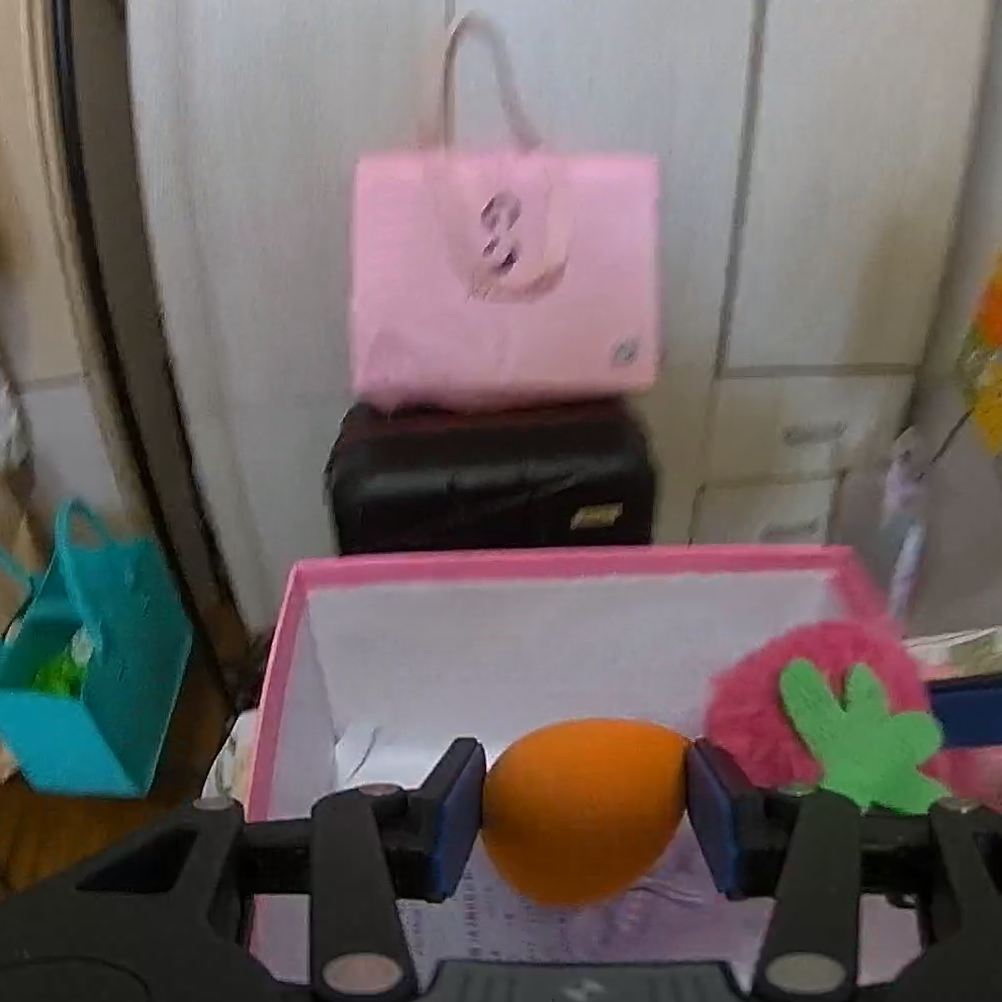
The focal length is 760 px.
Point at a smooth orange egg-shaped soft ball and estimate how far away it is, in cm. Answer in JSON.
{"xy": [583, 811], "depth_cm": 13.6}
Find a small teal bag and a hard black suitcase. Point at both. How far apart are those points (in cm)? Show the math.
Small teal bag: at (85, 685), depth ≈ 68.6 cm
Hard black suitcase: at (490, 482), depth ≈ 75.2 cm
Gap across the image ≈ 49.4 cm
Depth gap = 75.2 - 68.6 = 6.6 cm
Distance = √(gap across the image² + depth gap²) = √(49.4² + 6.6²) = 49.8 cm
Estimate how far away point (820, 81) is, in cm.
73.3
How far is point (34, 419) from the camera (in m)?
0.876
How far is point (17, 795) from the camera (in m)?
0.922
